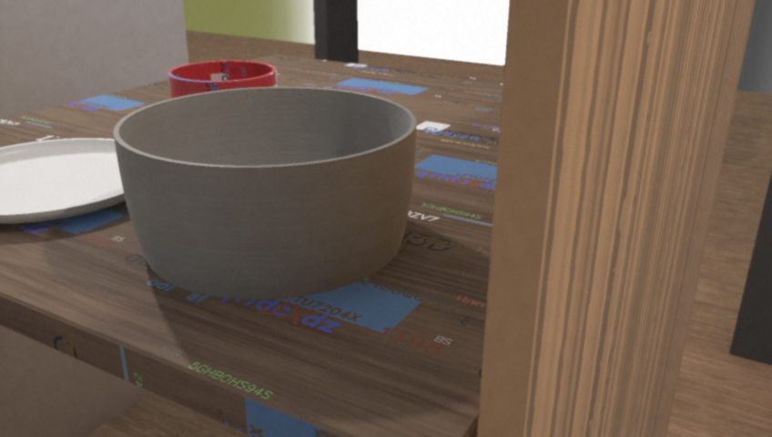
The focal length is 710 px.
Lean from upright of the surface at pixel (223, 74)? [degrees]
1
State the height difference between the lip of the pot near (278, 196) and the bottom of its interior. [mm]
93
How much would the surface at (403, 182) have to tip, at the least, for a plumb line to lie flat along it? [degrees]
3
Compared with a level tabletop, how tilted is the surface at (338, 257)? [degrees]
81
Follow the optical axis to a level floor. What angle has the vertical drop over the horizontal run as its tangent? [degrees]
23
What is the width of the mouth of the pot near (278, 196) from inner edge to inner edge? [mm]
218
